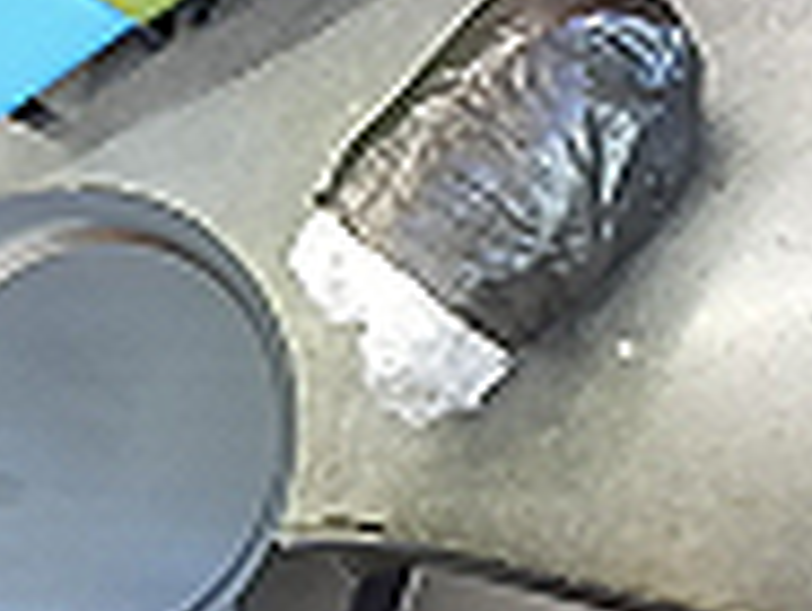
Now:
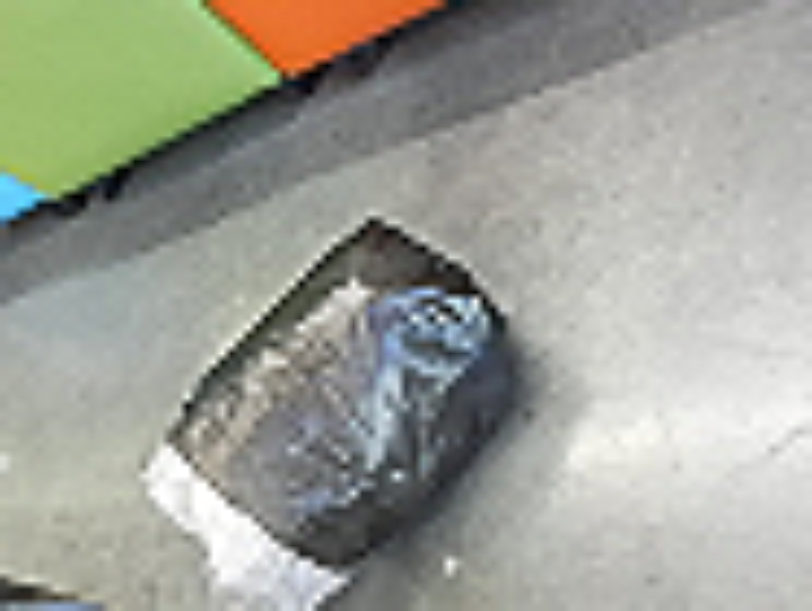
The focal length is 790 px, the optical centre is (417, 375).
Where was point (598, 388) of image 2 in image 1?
[809, 138]
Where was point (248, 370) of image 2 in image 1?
[409, 122]
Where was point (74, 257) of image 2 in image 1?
[165, 92]
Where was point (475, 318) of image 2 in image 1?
[674, 52]
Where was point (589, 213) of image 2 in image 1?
out of view
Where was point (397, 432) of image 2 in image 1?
[580, 185]
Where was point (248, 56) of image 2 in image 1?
out of view
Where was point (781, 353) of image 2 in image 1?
out of view
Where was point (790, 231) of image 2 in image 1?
out of view
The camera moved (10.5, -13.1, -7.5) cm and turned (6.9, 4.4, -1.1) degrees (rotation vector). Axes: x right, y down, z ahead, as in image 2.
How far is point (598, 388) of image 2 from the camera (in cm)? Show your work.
Same point in image 1: (809, 138)
Lens distortion: small
Without the rotation = (809, 138) rotated by (-6.9, -4.4, 1.1) degrees = (730, 251)
Parallax in y = 251 - 388 = -137 px
Pixels from centre = 251 - 375 = -124 px
Depth = (focal length * move down - pixels from centre * move ahead) / parallax = (790 * (-13.1) - (-124) * (-7.5)) / (-137) = (-10349 - 930) / (-137) = -11279 / (-137) = 82.3 cm
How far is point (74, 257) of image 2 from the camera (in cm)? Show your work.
Same point in image 1: (165, 92)
Lens distortion: small
Without the rotation = (165, 92) rotated by (-6.9, -4.4, 1.1) degrees = (111, 184)
Parallax in y = 184 - 257 = -73 px
Pixels from centre = 184 - 375 = -191 px
Depth = (focal length * move down - pixels from centre * move ahead) / parallax = (790 * (-13.1) - (-191) * (-7.5)) / (-73) = (-10349 - 1432.5) / (-73) = -11781.5 / (-73) = 161.4 cm
